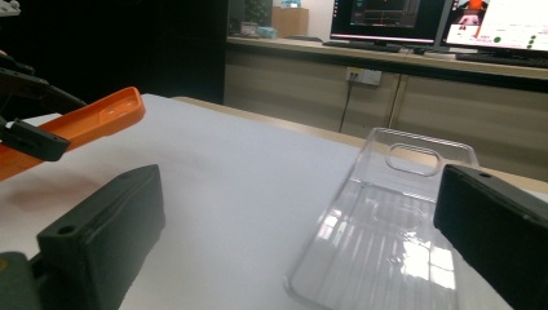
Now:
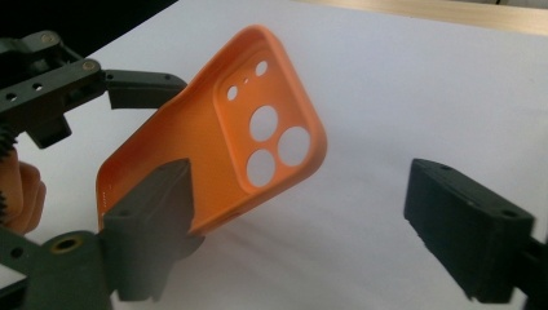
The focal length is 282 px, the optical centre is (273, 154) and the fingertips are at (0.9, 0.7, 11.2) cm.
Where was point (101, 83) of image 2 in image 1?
[43, 91]
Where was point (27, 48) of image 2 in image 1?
[16, 64]
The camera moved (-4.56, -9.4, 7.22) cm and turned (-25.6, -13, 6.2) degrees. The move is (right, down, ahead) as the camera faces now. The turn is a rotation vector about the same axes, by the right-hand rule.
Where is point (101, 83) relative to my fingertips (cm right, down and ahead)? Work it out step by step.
Match in image 1: (43, 91)
Lens distortion: small
Without the rotation = (43, 91) rotated by (25.6, 13, -6.2) degrees = (92, -17)
Shift in y = -17 - 83 = -100 px
Pixels from centre = -17 - 154 = -171 px
Depth = (focal length * move down - pixels from centre * move ahead) / shift = (282 * (-9.4) - (-171) * 7.22) / (-100) = (-2650.8 - (-1234.62)) / (-100) = -1416.18 / (-100) = 14.2 cm
Right of the camera = (x - centre x) * depth / focal length = (101 - 273) * 14.2 / 282 = -8.7 cm
Down from the camera = (y - centre y) * depth / focal length = (83 - 154) * 14.2 / 282 = -3.6 cm
From the fingertips = (right, down, depth) - fingertips = (-8.7, -3.6, 14.2) - (0.9, 0.7, 11.2) = (-9.6, -4.3, 3.0) cm
Is that point where the fingertips would close? no
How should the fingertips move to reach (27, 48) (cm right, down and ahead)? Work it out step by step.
Match in image 1: (16, 64)
Lens distortion: small
Without the rotation = (16, 64) rotated by (25.6, 13, -6.2) degrees = (57, -44)
Shift in y = -44 - 48 = -92 px
Pixels from centre = -44 - 154 = -198 px
Depth = (focal length * move down - pixels from centre * move ahead) / shift = (282 * (-9.4) - (-198) * 7.22) / (-92) = (-2650.8 - (-1429.56)) / (-92) = -1221.24 / (-92) = 13.3 cm
Right of the camera = (x - centre x) * depth / focal length = (27 - 273) * 13.3 / 282 = -11.6 cm
Down from the camera = (y - centre y) * depth / focal length = (48 - 154) * 13.3 / 282 = -5.0 cm
From the fingertips = (right, down, depth) - fingertips = (-11.6, -5.0, 13.3) - (0.9, 0.7, 11.2) = (-12.5, -5.7, 2.1) cm
Is that point where the fingertips would close? no
